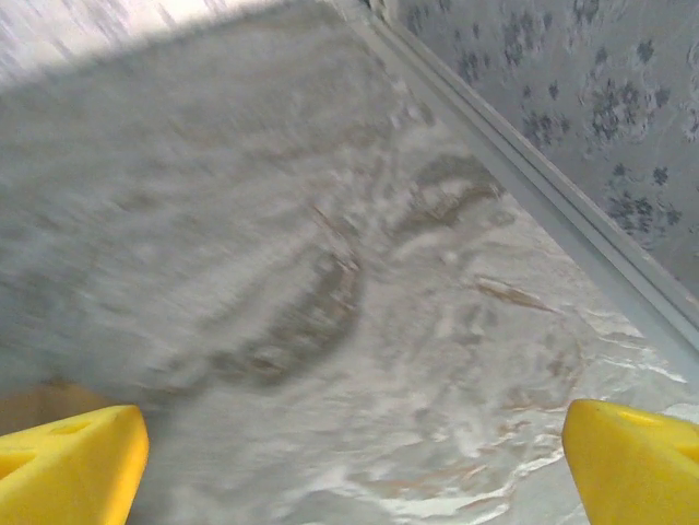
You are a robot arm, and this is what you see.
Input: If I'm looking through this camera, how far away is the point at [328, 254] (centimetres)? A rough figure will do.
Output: 31
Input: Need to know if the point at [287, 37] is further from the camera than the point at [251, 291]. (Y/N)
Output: Y.
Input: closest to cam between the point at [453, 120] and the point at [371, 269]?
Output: point at [371, 269]
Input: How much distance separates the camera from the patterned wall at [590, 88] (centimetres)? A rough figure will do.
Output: 33
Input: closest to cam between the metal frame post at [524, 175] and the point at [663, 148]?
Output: point at [663, 148]
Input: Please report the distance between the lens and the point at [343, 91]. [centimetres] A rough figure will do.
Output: 40
